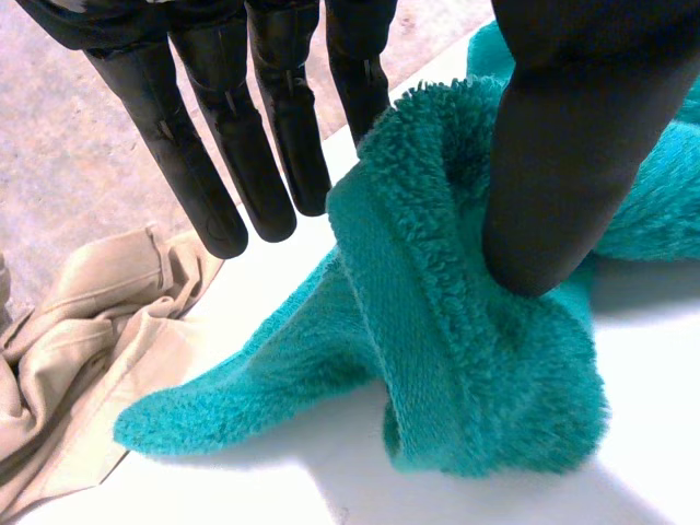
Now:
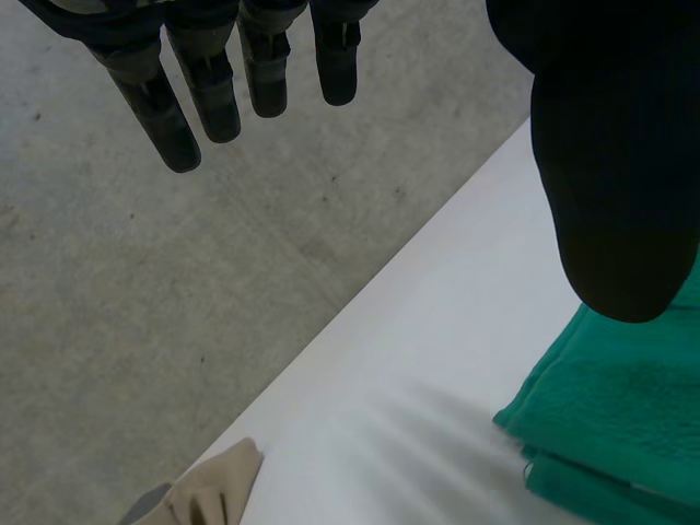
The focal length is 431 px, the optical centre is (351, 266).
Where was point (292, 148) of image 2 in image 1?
out of view
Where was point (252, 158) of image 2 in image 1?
out of view
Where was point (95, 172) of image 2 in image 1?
out of view
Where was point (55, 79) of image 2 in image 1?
out of view
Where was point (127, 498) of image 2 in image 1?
hidden
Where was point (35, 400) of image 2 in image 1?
[6, 167]
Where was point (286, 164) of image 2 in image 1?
out of view
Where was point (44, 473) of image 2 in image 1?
[18, 241]
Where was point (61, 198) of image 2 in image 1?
out of view
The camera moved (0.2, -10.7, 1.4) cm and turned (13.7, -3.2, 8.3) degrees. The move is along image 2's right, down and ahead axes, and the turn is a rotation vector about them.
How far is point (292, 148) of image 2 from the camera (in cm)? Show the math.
In image 1: out of view, so can't triangulate
Depth ≈ 68.7 cm
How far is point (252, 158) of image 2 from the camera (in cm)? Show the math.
In image 1: out of view, so can't triangulate
Depth ≈ 66.4 cm
